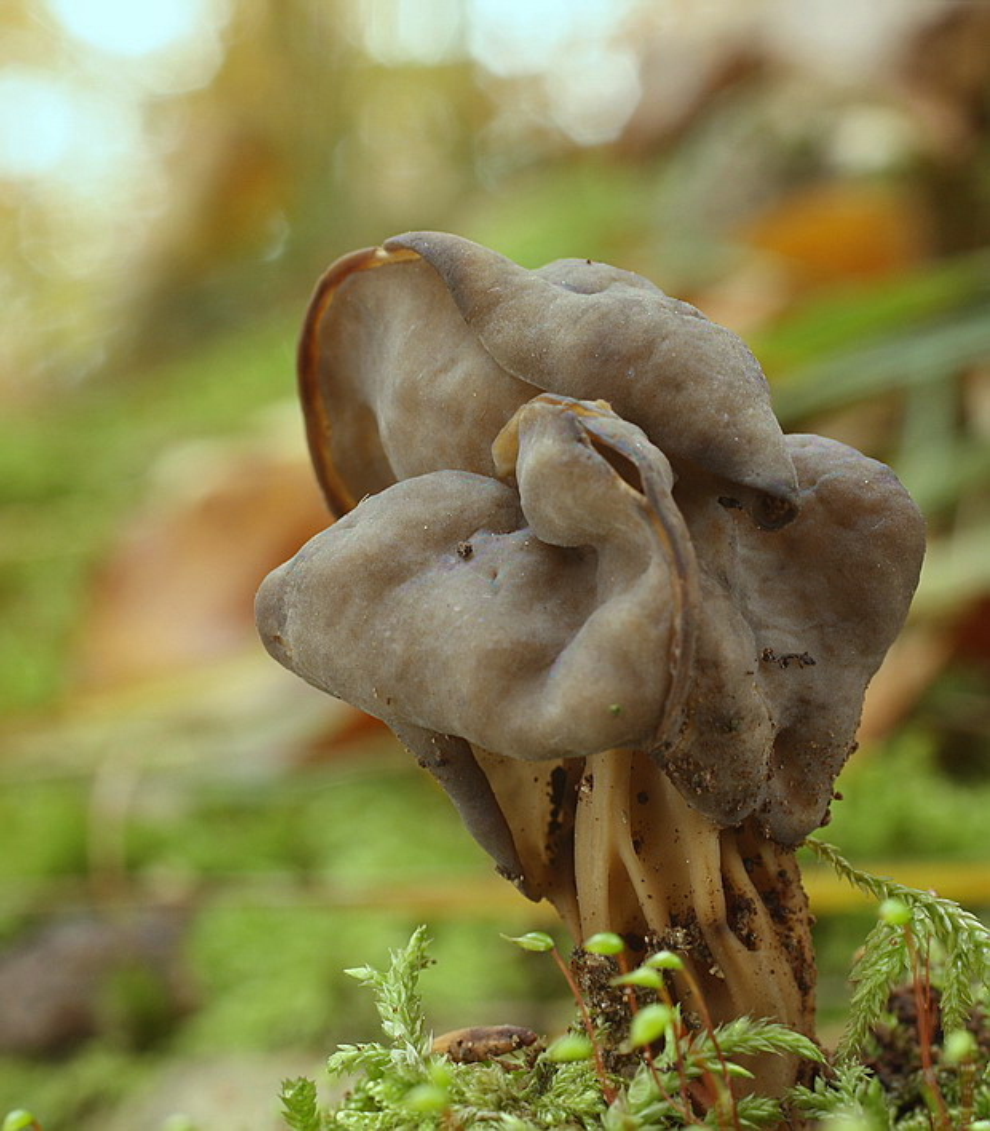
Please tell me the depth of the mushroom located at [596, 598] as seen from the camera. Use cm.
It's roughly 10.9 cm from the lens.
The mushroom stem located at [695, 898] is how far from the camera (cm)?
12.0 cm or so.
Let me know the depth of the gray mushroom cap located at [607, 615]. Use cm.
Close to 10.4 cm.
